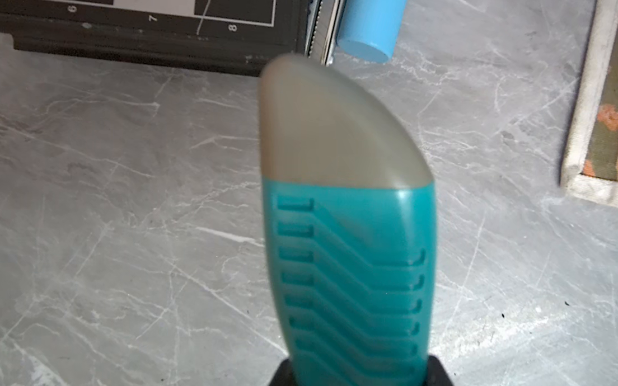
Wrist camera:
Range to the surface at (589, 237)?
7.7in from the camera.

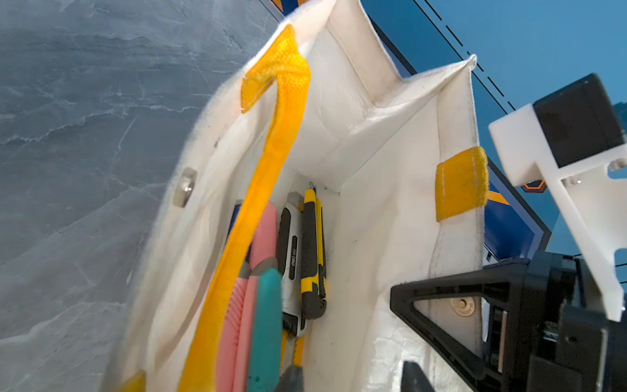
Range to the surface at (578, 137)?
4.6in from the camera.

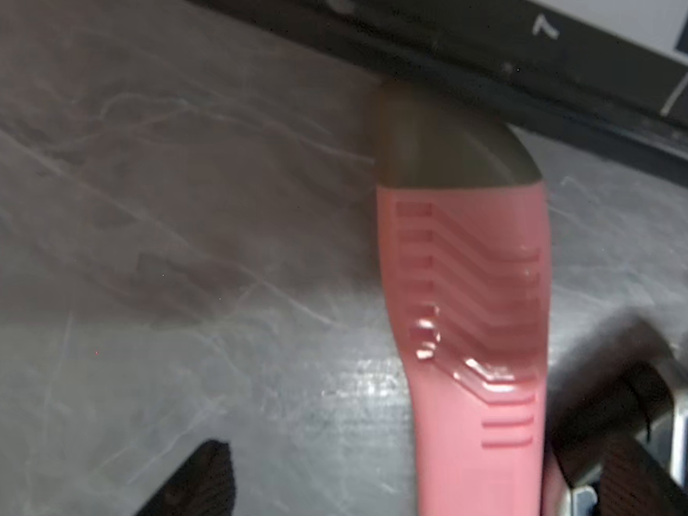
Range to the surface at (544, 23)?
2.5in from the camera.

